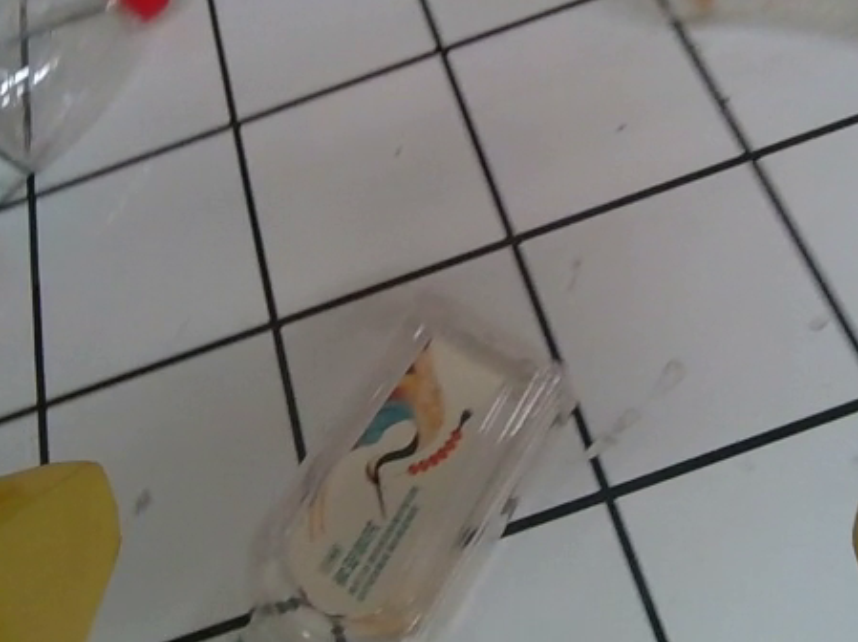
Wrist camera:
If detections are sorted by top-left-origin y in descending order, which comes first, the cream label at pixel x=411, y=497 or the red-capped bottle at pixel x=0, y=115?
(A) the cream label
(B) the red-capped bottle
A
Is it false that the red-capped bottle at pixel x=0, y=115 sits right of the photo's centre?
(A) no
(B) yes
B
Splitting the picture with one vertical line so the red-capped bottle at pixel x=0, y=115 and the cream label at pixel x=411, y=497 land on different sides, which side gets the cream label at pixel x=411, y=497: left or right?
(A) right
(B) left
A
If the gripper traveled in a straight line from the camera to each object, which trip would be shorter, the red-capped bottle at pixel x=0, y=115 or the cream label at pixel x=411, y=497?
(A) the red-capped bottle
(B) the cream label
B
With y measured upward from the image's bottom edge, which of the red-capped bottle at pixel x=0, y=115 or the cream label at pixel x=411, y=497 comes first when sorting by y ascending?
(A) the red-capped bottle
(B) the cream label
B
